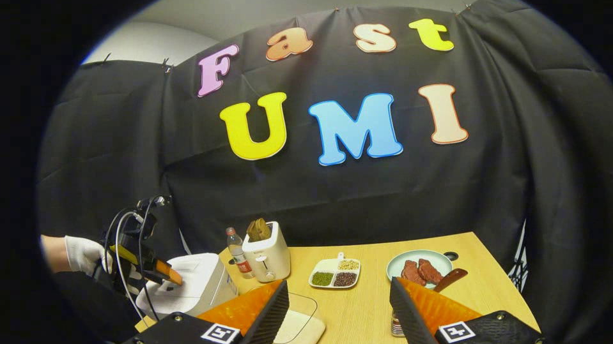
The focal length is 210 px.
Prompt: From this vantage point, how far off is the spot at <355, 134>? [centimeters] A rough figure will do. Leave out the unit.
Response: 78

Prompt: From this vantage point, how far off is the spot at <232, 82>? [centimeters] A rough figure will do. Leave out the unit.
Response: 88

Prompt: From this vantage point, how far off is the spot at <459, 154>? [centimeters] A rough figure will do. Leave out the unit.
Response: 68

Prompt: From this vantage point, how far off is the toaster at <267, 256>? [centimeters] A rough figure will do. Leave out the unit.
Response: 59

